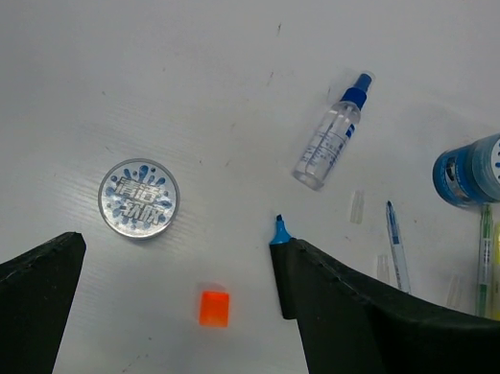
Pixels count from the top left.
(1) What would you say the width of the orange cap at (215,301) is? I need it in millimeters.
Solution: 26 mm.
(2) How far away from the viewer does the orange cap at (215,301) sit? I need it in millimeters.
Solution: 351 mm.
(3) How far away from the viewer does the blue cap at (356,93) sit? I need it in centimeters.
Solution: 37.6 cm.
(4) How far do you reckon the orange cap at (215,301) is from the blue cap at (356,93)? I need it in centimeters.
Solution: 24.8 cm.
